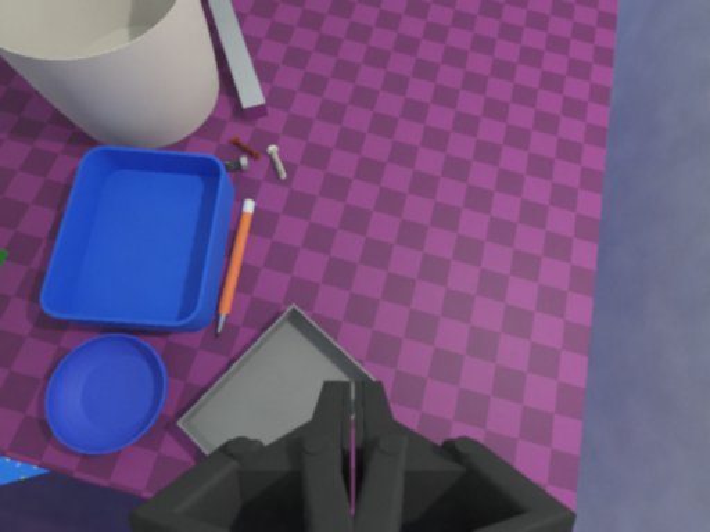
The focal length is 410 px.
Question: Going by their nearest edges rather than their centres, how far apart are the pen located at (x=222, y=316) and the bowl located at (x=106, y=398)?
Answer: about 4.4 cm

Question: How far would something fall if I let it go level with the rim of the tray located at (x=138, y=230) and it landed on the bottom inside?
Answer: about 3.5 cm

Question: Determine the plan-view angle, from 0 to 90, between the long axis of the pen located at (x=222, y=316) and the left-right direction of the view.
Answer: about 82 degrees

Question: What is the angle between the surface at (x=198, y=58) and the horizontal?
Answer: about 87 degrees

